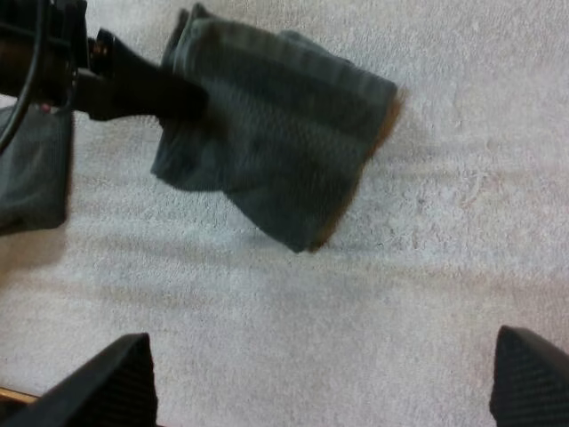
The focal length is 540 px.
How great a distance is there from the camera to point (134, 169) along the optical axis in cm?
50.9

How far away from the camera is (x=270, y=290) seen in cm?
41.6

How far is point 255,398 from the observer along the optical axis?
0.403m

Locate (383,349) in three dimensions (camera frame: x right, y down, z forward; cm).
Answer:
(6.3, 8.6, 36.7)

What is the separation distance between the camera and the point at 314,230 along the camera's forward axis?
0.399m

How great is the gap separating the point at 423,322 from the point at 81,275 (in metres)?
0.324

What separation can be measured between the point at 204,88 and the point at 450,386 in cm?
25.2

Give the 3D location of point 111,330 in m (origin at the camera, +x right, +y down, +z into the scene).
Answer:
(-0.158, 0.096, 0.481)

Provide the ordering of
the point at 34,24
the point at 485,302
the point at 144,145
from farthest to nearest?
the point at 144,145
the point at 485,302
the point at 34,24

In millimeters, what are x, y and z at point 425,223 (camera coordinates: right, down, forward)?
(92, 1, 372)

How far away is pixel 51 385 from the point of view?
1.651 feet

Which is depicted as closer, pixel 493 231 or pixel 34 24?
pixel 34 24

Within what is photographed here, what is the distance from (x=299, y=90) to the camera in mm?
372

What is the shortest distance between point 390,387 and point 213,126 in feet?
0.703

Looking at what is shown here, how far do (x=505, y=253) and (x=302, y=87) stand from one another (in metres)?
0.172

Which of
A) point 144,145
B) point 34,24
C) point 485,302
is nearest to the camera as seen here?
point 34,24

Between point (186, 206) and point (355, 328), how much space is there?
0.611ft

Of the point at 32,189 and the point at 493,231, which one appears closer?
the point at 493,231

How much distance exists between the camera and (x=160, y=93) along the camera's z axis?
0.328 metres

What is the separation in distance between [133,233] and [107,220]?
0.123 ft

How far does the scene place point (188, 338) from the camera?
441 millimetres

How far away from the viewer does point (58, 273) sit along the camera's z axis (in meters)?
0.527
